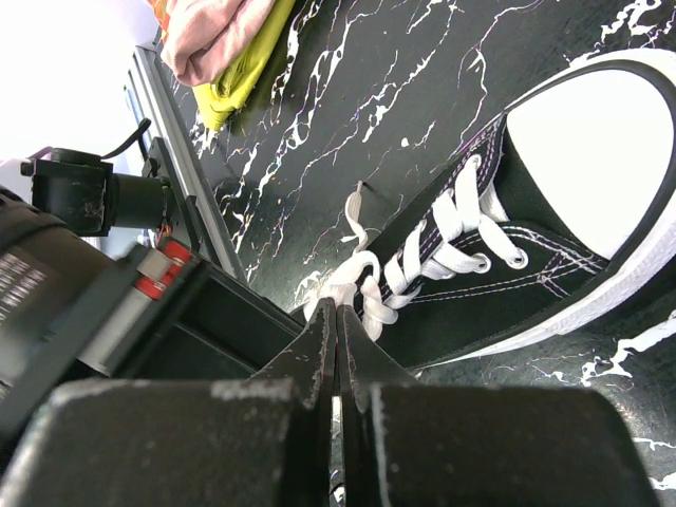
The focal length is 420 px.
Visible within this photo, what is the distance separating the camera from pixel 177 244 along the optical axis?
0.145 meters

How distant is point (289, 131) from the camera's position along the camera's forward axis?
337 mm

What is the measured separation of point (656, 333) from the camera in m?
0.158

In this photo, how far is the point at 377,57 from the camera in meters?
0.267

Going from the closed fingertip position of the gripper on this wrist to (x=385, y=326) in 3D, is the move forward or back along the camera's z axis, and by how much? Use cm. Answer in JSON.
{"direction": "forward", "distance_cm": 6.3}

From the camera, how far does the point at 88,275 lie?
149 mm

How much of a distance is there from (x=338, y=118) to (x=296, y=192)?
2.68 inches

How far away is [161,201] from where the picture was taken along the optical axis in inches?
19.00

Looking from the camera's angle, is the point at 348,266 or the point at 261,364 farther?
the point at 348,266

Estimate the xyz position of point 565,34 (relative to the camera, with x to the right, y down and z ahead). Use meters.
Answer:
(0.100, -0.100, 0.183)

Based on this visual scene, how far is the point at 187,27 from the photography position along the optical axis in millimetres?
320

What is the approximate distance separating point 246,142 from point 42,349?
292mm

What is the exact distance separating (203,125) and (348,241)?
0.884ft

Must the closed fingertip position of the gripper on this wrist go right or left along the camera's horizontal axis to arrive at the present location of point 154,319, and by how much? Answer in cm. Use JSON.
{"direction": "left", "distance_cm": 6.2}

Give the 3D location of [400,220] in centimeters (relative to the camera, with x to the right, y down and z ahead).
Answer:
(2.9, -1.9, 20.5)

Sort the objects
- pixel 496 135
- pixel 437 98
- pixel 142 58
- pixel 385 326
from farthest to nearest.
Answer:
pixel 142 58
pixel 437 98
pixel 385 326
pixel 496 135

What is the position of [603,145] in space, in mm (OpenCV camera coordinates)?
(87, -38, 137)

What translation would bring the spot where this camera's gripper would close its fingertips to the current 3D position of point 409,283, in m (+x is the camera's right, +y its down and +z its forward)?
(0.030, -0.009, 0.024)

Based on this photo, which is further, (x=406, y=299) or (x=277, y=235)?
(x=277, y=235)

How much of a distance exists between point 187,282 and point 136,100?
1.957ft

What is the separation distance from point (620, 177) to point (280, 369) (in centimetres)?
12.6

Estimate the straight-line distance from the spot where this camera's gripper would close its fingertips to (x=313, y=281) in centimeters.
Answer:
16.3

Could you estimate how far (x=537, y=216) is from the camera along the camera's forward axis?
6.01 inches

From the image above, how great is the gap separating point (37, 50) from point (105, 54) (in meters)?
0.086

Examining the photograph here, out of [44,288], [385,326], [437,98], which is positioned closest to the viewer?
[44,288]

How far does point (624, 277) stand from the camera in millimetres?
145

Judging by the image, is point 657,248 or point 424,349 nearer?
point 657,248
